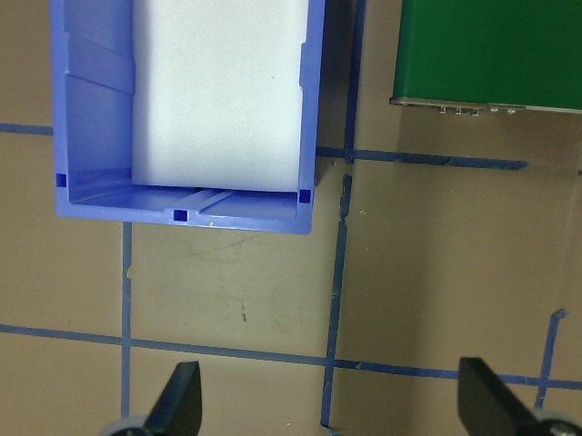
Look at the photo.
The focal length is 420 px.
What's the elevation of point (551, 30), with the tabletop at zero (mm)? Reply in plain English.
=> It's 67mm up.
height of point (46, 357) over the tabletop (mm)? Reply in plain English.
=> Its height is 0mm.
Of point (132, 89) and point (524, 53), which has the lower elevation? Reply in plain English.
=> Point (132, 89) is lower.
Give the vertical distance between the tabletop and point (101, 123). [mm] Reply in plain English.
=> Its height is 90mm.
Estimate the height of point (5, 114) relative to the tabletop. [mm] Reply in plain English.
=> It's 0mm up.
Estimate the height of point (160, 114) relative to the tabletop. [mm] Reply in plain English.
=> It's 34mm up.
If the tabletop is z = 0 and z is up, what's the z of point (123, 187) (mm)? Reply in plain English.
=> Its height is 53mm.
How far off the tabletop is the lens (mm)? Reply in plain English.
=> It's 451mm up.
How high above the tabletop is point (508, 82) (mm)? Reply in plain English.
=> Its height is 68mm.
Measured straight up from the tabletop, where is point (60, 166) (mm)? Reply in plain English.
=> Its height is 138mm.
